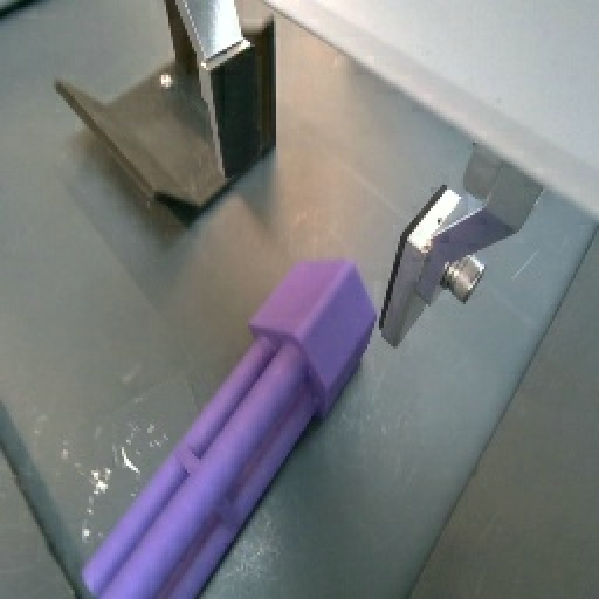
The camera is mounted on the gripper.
Tell me the distance from the viewpoint to pixel x=483, y=565. Give it in mm. Roughly is fine. around 151 mm
Along the viewing direction, how far away is pixel x=424, y=118 in mm? Roughly is fine. around 306 mm
For the log: distance between pixel x=424, y=118 and pixel x=143, y=260 in mm? Roughly is fine. around 240 mm
Pixel x=143, y=260: more than 100 mm from the lens or not? yes
